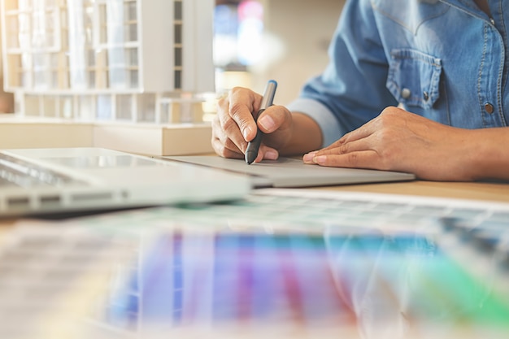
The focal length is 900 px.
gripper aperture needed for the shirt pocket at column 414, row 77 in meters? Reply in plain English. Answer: My estimate is 0.11 metres.
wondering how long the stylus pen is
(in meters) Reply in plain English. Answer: Maybe 0.13 metres.
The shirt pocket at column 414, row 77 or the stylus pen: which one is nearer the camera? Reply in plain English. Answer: The stylus pen is closer to the camera.
